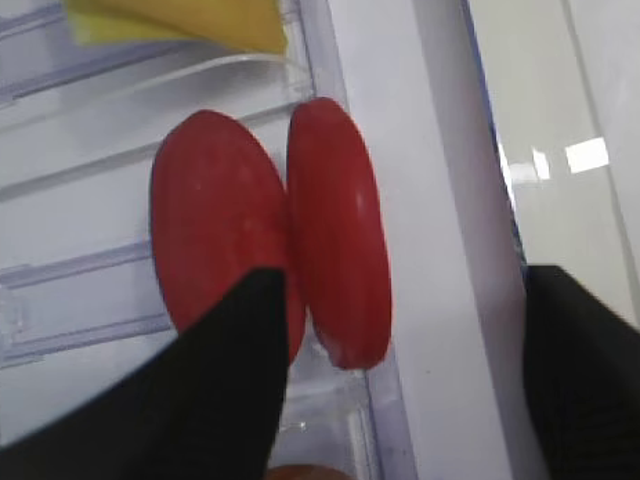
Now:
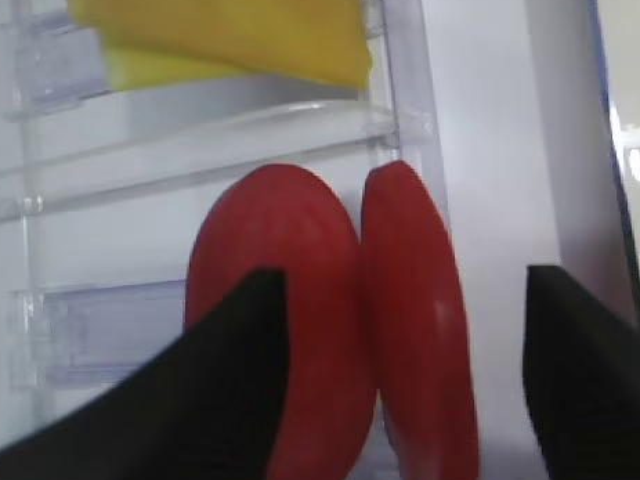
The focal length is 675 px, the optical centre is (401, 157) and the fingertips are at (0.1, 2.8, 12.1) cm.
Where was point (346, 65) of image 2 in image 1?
[265, 36]
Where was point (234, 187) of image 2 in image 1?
[175, 131]
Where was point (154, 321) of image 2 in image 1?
[92, 292]
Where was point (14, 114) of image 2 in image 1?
out of view
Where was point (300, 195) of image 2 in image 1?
[232, 139]
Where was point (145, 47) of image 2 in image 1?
[104, 9]
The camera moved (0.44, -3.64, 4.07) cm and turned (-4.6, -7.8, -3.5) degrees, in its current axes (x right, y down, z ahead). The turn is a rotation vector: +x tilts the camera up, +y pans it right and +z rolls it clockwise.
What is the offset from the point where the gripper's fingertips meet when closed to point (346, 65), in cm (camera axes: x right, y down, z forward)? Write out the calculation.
Match in image 1: (265, 36)
Lens distortion: small
Without the rotation = (265, 36) rotated by (4.6, 7.8, 3.5) degrees = (366, -24)
Disparity in y = -24 - 65 = -89 px
Pixels from centre = -24 - 157 = -181 px
Depth = (focal length × move down - pixels from centre × move ahead) / disparity = (675 × (-3.64) - (-181) × 4.07) / (-89) = (-2457 - (-736.67)) / (-89) = -1720.33 / (-89) = 19.3 cm
Right of the camera = (x - centre x) × depth / focal length = (346 - 401) × 19.3 / 675 = -1.6 cm
Down from the camera = (y - centre y) × depth / focal length = (65 - 157) × 19.3 / 675 = -2.6 cm
Offset = (right, down, depth) - fingertips = (-1.6, -2.6, 19.3) - (0.1, 2.8, 12.1) = (-1.7, -5.4, 7.2) cm
Between the fingers? no
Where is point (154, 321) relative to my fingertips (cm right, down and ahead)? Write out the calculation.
Match in image 1: (92, 292)
Lens distortion: small
Without the rotation = (92, 292) rotated by (4.6, 7.8, 3.5) degrees = (195, 216)
Disparity in y = 216 - 321 = -105 px
Pixels from centre = 216 - 157 = 59 px
Depth = (focal length × move down - pixels from centre × move ahead) / disparity = (675 × (-3.64) - 59 × 4.07) / (-105) = (-2457 - 240.13) / (-105) = -2697.13 / (-105) = 25.7 cm
Right of the camera = (x - centre x) × depth / focal length = (154 - 401) × 25.7 / 675 = -9.4 cm
Down from the camera = (y - centre y) × depth / focal length = (321 - 157) × 25.7 / 675 = 6.2 cm
Offset = (right, down, depth) - fingertips = (-9.4, 6.2, 25.7) - (0.1, 2.8, 12.1) = (-9.5, 3.4, 13.6) cm
Between the fingers? no
